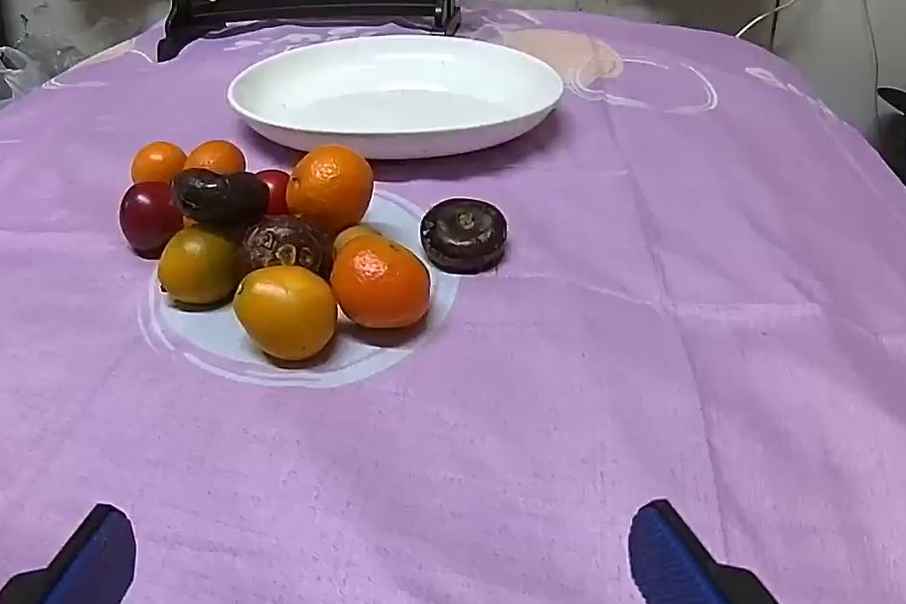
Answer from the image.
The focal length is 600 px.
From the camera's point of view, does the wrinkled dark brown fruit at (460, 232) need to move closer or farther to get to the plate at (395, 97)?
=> Farther
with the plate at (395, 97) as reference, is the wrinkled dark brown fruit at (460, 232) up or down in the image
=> Down
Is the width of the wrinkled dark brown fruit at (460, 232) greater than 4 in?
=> No
